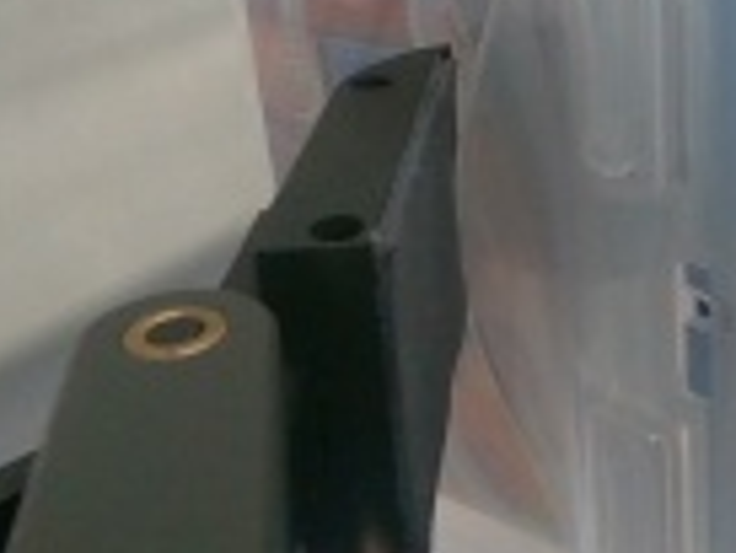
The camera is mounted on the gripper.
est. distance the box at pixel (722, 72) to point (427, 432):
4.0 cm
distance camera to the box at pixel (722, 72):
9.9 cm
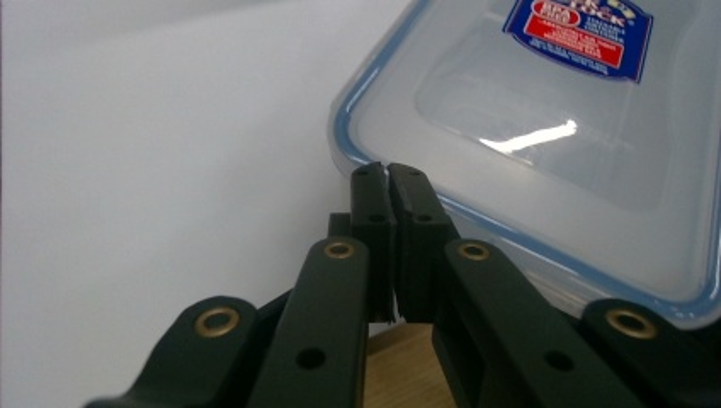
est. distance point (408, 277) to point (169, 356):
5.1 cm
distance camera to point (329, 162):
18.8 cm
